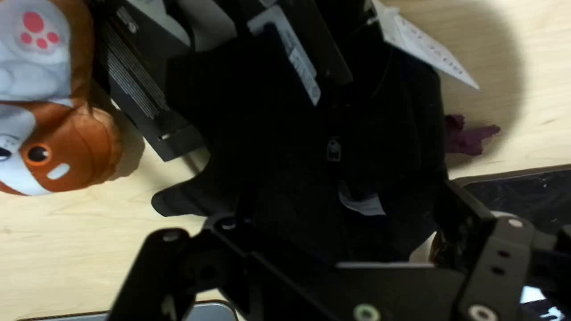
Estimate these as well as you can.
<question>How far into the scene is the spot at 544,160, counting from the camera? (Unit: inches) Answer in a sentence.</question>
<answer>From the lens, the spot at 544,160 is about 10.0 inches away.</answer>
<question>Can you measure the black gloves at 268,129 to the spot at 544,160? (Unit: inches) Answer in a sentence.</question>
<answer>Taking depth into account, the black gloves at 268,129 and the spot at 544,160 are 8.9 inches apart.</answer>
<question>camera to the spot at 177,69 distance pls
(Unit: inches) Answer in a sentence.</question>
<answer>The distance from the camera to the spot at 177,69 is 6.9 inches.</answer>
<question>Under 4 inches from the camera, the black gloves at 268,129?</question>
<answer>no</answer>
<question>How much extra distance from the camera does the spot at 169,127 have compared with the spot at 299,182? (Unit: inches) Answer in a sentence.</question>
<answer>The offset in depth of the spot at 169,127 relative to the spot at 299,182 is 2.3 inches.</answer>
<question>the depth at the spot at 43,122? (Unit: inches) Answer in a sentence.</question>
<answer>Looking through the camera, the spot at 43,122 is about 7.4 inches away.</answer>
